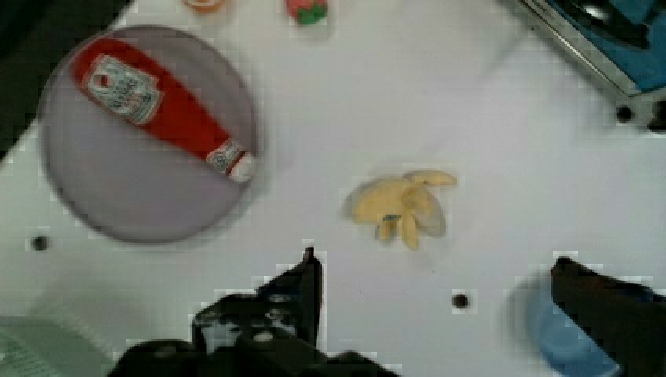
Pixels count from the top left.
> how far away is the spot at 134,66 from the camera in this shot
49.7cm
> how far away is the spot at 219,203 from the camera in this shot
55.1cm
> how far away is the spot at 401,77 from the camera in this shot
55.8cm
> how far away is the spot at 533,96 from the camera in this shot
55.4cm
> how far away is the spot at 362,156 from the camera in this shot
55.3cm
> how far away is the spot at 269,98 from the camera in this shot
55.6cm
